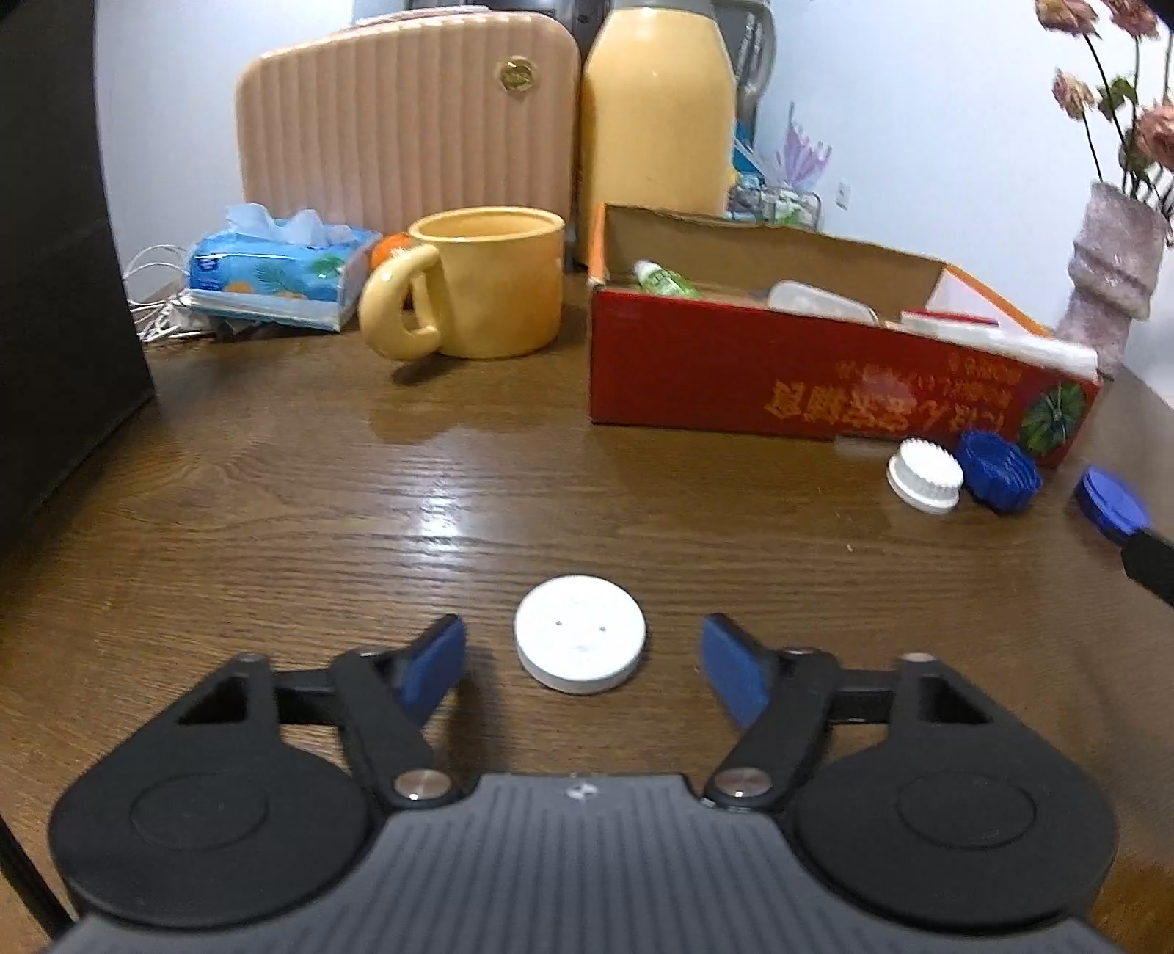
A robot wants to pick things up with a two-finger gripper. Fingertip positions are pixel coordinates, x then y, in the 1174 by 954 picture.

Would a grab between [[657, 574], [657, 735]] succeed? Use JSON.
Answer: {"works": false, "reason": "slips"}

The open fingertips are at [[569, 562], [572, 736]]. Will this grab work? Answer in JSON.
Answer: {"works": true}

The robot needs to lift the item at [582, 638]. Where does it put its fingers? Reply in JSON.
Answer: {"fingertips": [[482, 634], [673, 644]]}

